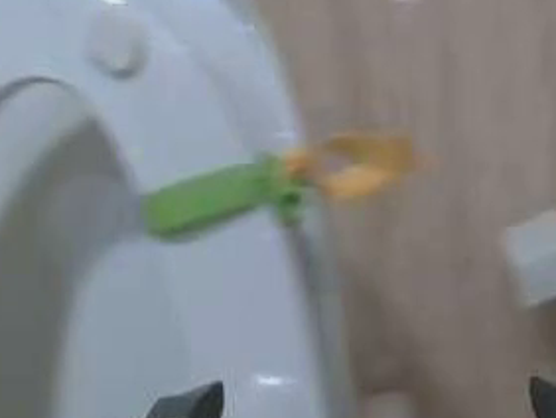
Operator: The upright seat @ 36,316 is how far from the camera? Round it. Tell me briefly.
Robot: 21 inches or so.
Operator: Pixel 367,235 is how far from the camera? Round it. Tell me briefly.
Robot: 29 inches or so.
Operator: Pixel 168,188 is how far from the camera? Round it. Tell me briefly.
Robot: 16 inches or so.
Operator: Pixel 247,107 is how far from the camera? Round it. Tell me briefly.
Robot: 16 inches or so.
Operator: Pixel 158,312 is how far from the camera? Round it. Tell me briefly.
Robot: 20 inches or so.
Operator: Pixel 486,267 is how far from the camera? Round it. Tell me briefly.
Robot: 28 inches or so.
